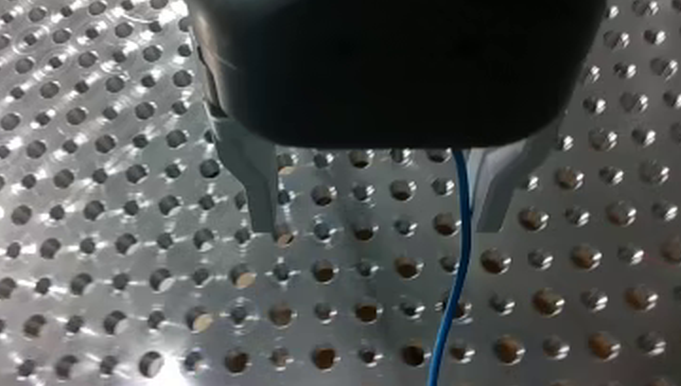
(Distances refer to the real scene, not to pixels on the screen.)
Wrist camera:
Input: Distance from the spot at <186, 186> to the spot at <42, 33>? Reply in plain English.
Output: The distance of the spot at <42, 33> from the spot at <186, 186> is about 4.2 inches.
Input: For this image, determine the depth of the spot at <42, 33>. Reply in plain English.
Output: The distance from the camera to the spot at <42, 33> is 9.9 inches.
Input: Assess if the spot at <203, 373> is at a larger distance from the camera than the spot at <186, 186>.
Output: no
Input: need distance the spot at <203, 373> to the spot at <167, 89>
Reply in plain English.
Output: Measured point to point, the spot at <203, 373> and the spot at <167, 89> are 4.5 inches apart.
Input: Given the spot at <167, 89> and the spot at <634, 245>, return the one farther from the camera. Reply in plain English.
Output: Of the spot at <167, 89> and the spot at <634, 245>, the more remote from the camera is the spot at <167, 89>.
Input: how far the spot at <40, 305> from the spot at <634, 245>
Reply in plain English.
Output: distance from the spot at <40, 305> to the spot at <634, 245> is roughly 7.9 inches
